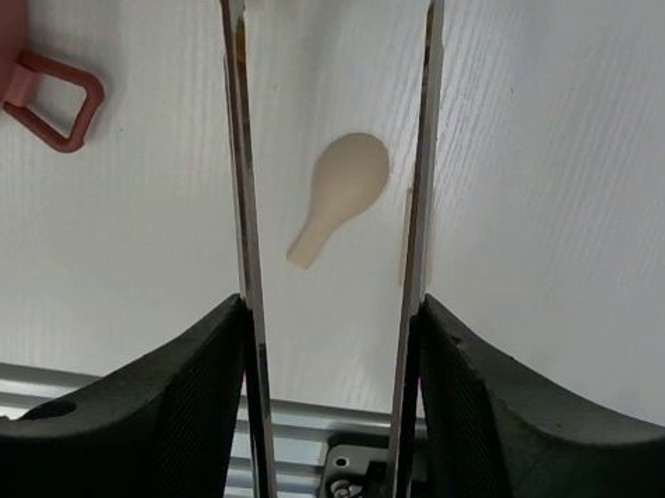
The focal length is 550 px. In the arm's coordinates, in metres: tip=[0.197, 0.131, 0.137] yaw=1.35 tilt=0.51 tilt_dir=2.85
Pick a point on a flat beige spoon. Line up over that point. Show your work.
Flat beige spoon: pixel (345, 194)
Spot straight below the gripper: (321, 172)
Offset right in the image ≈ 0.013 m
Offset up in the image ≈ -0.011 m
Image right, in the arm's axes = (cos(yaw), sin(yaw)) = (cos(1.35), sin(1.35)) = (0.219, 0.976)
Image up, in the arm's axes = (-sin(yaw), cos(yaw)) = (-0.976, 0.219)
Move = offset right × image right + offset up × image up = 0.013 × (0.219, 0.976) + (-0.011) × (-0.976, 0.219) = (0.014, 0.010) m
New position = tip + move = (0.197, 0.131) + (0.014, 0.010) = (0.211, 0.141) m
Distance to move = √(0.014² + 0.010²) = 0.017 m
Already lined up (within 0.02 m)? 0.017 < 0.02, so yes
